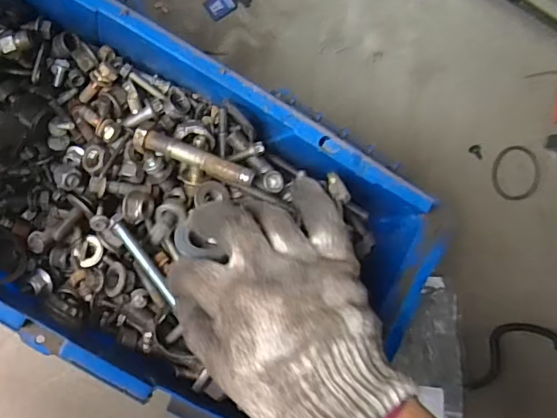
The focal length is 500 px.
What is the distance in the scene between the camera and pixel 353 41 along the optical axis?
57.1 centimetres

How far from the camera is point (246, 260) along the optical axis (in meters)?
0.31

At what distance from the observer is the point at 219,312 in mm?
297

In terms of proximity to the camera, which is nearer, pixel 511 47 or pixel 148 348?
pixel 148 348

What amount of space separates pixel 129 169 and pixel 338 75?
0.29 meters

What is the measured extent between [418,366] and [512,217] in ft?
0.68

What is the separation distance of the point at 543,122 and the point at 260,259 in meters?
0.49

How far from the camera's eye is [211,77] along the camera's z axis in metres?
0.36

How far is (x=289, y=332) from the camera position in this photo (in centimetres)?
28.4

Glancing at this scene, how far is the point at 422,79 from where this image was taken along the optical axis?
0.60m

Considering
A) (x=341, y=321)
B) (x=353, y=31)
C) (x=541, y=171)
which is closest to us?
(x=341, y=321)

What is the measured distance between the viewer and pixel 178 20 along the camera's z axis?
50.8cm

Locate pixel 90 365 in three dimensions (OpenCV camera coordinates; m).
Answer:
(-0.124, 0.104, 0.321)

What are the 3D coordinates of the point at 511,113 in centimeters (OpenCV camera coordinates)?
(24.0, -10.7, 62.2)

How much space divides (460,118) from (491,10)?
131 millimetres

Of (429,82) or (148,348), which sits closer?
(148,348)

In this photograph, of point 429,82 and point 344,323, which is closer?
point 344,323

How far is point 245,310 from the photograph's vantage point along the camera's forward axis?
29.0cm

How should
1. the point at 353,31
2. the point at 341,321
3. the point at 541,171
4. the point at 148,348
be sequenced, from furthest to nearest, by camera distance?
the point at 541,171 > the point at 353,31 > the point at 148,348 > the point at 341,321

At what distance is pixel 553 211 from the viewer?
66.8 centimetres

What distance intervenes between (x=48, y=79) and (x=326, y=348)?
0.29m

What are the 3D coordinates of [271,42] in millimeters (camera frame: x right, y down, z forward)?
(-11, -181, 547)

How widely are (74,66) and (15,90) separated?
0.172ft
